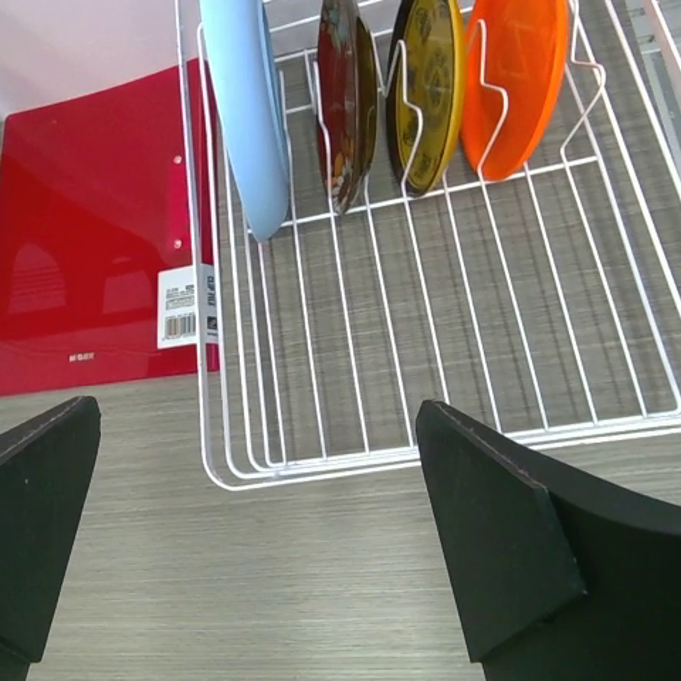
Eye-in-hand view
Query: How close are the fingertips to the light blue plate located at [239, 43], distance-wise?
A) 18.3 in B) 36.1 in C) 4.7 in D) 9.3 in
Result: D)
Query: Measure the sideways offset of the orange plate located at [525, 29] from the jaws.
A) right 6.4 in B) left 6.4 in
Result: A)
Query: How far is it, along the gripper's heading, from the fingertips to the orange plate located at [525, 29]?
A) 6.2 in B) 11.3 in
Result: B)
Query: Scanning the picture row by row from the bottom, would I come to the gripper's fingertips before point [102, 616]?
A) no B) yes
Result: A)
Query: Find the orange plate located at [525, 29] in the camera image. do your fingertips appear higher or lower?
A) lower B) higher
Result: A)
